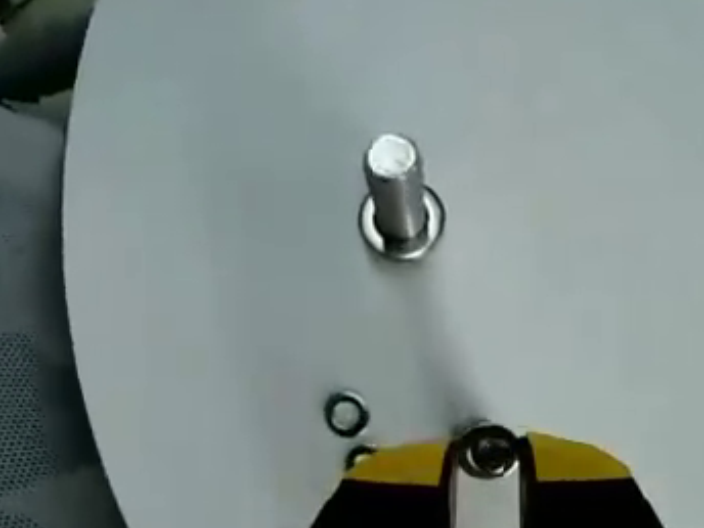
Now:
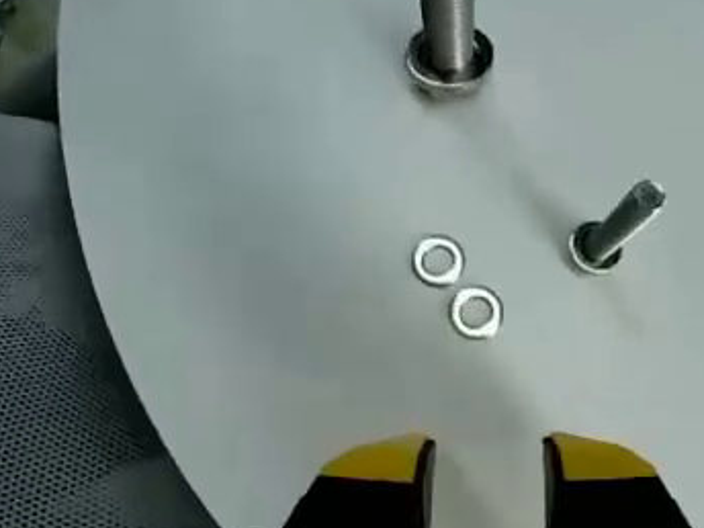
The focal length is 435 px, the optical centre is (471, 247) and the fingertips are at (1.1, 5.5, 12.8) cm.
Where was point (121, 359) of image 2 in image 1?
[79, 385]
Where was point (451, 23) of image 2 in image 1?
[400, 206]
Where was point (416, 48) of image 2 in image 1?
[370, 209]
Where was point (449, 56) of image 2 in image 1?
[397, 228]
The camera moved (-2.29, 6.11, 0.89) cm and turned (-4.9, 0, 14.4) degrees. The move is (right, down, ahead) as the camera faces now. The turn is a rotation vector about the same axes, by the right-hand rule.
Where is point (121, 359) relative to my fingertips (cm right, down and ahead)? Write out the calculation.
In image 1: (79, 385)
Lens distortion: too large to triangulate
Depth ≈ 14.8 cm
Right of the camera ≈ -16.3 cm
Down from the camera ≈ 5.2 cm
Offset = (right, down, depth) - fingertips = (-16.3, 5.2, 14.8) - (1.1, 5.5, 12.8) = (-17.4, -0.3, 2.0) cm
Is that point where the fingertips would close? no
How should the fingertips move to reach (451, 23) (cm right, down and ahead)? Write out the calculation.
In image 1: (400, 206)
Lens distortion: too large to triangulate
Depth ≈ 14.0 cm
Right of the camera ≈ -0.7 cm
Down from the camera ≈ -8.0 cm
Offset = (right, down, depth) - fingertips = (-0.7, -8.0, 14.0) - (1.1, 5.5, 12.8) = (-1.8, -13.5, 1.2) cm
Is that point where the fingertips would close? no
